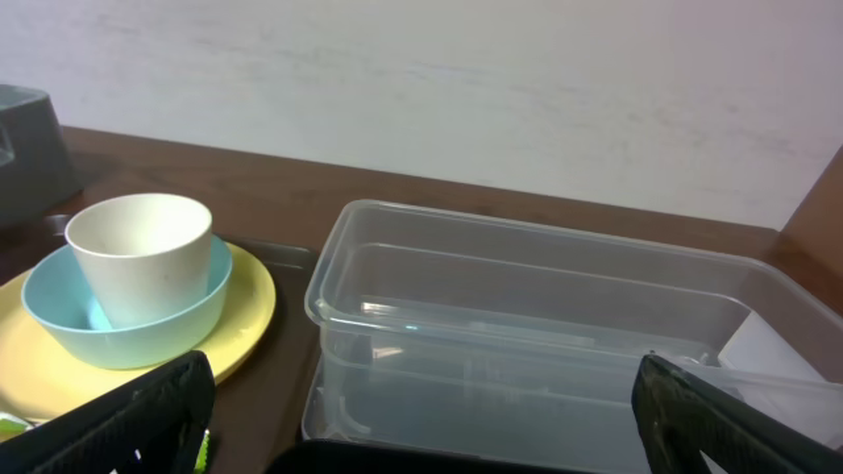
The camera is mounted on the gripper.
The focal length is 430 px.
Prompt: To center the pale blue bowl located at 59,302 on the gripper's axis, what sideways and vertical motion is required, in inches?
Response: 8.9 left / 3.1 down

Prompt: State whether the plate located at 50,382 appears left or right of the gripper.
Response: left

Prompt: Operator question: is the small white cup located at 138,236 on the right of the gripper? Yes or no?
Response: no

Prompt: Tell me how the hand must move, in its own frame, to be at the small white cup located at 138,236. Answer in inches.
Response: 7.3 left / 1.8 down / 7.1 forward

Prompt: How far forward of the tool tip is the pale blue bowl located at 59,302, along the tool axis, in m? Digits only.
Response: 0.152

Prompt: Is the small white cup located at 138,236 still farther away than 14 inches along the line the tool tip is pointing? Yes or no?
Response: no

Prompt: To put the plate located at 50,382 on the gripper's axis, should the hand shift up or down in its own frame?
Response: down

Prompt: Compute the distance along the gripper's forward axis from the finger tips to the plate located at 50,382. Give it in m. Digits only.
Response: 0.120

